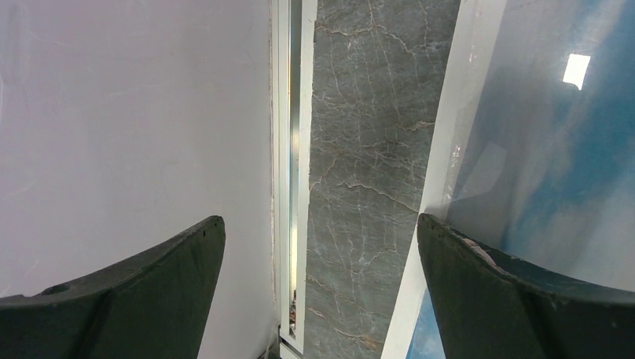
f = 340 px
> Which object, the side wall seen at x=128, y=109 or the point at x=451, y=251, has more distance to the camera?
side wall seen at x=128, y=109
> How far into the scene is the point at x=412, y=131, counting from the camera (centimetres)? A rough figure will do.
14
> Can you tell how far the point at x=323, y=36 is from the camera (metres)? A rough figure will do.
0.16
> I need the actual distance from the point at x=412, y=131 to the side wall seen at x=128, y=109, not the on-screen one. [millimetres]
154
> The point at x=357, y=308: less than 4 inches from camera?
Nope.
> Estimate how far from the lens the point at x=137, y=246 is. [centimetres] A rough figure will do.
22
